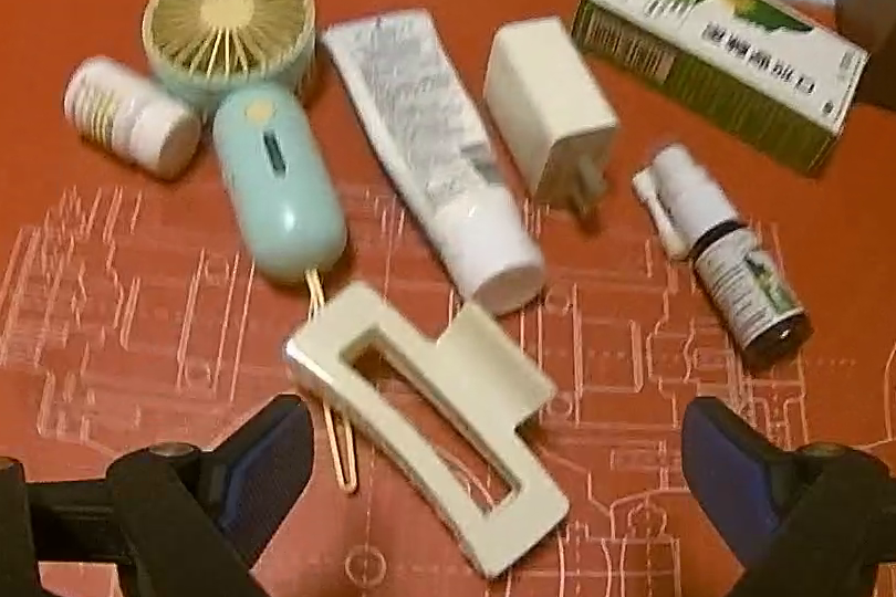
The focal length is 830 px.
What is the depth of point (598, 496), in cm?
24.0
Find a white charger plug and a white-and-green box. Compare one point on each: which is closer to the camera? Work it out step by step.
White charger plug: at (554, 118), depth: about 26.5 cm
White-and-green box: at (757, 69), depth: about 30.6 cm
Comparison: 26.5 < 30.6
Closer: white charger plug
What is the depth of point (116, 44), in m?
0.306
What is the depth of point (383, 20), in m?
0.327
